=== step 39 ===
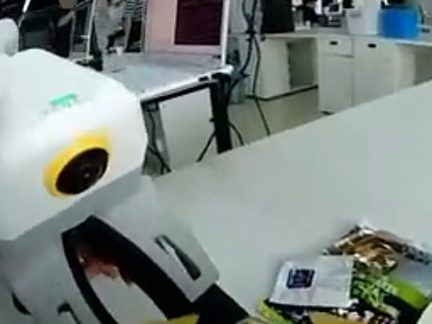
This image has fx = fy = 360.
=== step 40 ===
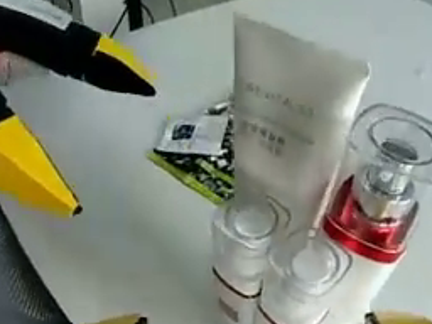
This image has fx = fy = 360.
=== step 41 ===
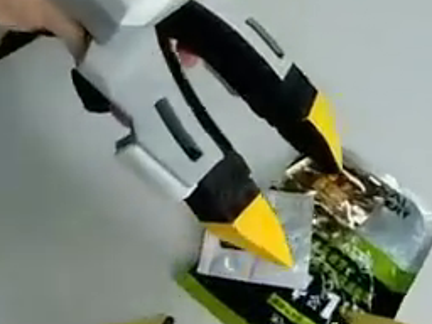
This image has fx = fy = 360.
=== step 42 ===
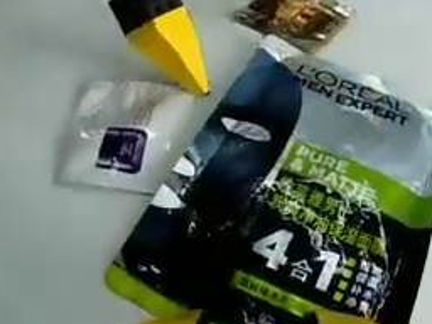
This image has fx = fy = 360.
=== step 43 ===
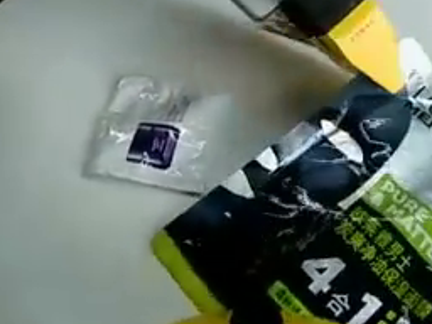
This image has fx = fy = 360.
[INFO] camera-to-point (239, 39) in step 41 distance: 0.157 meters
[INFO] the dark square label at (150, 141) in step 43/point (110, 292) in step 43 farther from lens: The dark square label at (150, 141) in step 43
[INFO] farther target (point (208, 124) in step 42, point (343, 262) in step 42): Point (208, 124) in step 42
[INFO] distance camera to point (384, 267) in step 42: 0.124 meters
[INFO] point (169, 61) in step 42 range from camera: 0.157 meters
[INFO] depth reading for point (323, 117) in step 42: 0.162 meters
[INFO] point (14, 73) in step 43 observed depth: 0.213 meters
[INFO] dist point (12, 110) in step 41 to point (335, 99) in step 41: 0.285 meters
